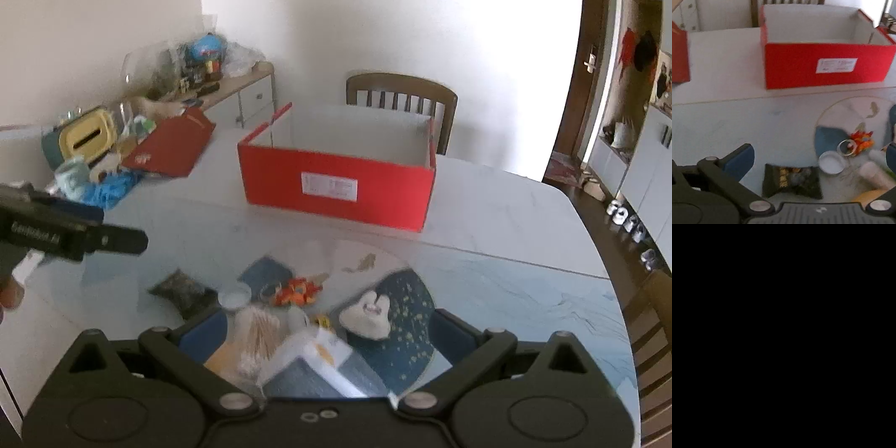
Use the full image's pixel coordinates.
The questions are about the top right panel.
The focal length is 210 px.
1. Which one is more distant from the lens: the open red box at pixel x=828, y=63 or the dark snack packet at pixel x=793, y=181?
The open red box is the more distant one.
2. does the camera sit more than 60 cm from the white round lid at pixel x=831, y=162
nope
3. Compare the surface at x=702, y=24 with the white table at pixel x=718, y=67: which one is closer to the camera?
The white table at pixel x=718, y=67, by the look of it.
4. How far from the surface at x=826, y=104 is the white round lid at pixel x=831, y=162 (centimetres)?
Straight line: 13.2 cm.
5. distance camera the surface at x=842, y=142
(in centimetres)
It's roughly 33.3 cm from the lens.
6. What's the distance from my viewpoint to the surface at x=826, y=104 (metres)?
Somewhere near 0.395 m.
